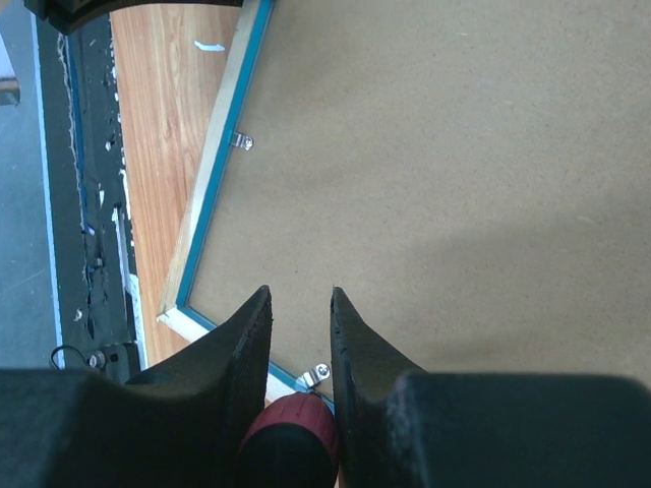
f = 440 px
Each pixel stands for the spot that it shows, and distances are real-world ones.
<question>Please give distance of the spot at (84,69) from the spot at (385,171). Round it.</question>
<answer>33cm</answer>
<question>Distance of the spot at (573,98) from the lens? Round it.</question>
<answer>18cm</answer>
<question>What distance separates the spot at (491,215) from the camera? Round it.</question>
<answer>20cm</answer>
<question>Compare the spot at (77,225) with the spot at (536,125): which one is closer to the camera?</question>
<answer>The spot at (536,125)</answer>
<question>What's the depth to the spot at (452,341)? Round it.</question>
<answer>20cm</answer>
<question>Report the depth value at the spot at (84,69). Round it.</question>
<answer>40cm</answer>
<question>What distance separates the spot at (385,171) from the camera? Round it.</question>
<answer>23cm</answer>
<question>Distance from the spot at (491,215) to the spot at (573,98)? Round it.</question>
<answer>6cm</answer>
